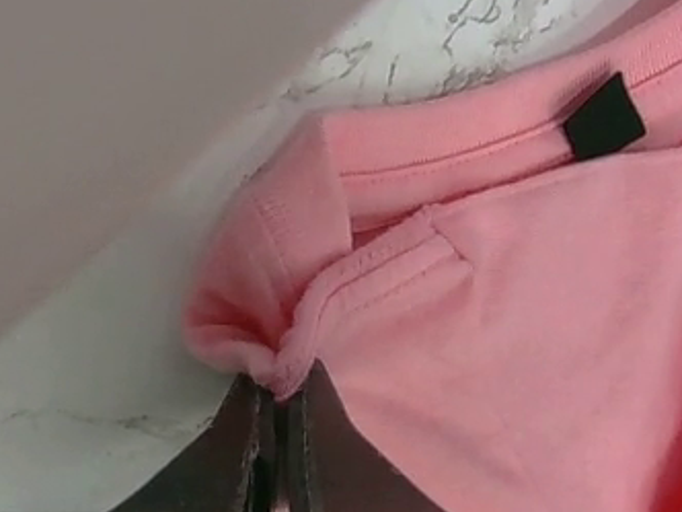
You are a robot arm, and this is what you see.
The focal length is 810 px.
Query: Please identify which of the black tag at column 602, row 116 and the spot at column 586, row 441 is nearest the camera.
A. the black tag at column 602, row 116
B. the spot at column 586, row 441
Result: A
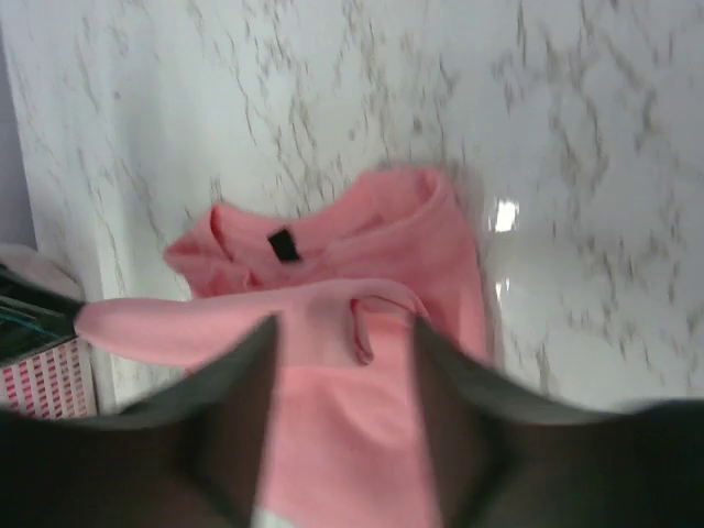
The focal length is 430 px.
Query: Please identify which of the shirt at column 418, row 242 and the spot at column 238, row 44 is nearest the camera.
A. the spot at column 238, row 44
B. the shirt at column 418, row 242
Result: B
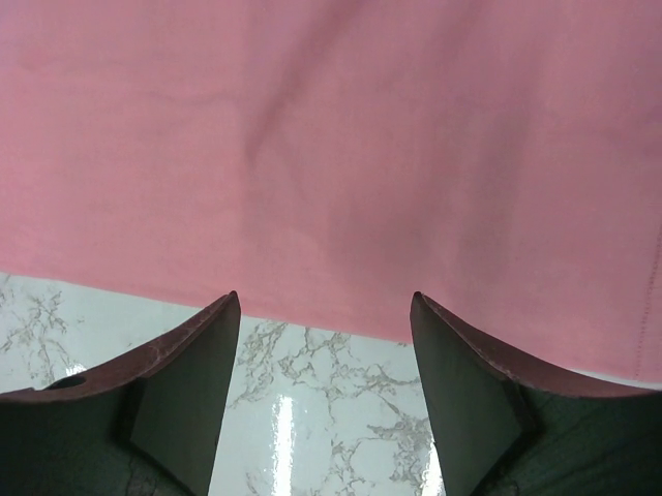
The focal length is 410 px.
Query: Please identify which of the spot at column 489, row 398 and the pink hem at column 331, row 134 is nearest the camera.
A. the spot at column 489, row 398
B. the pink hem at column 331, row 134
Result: A
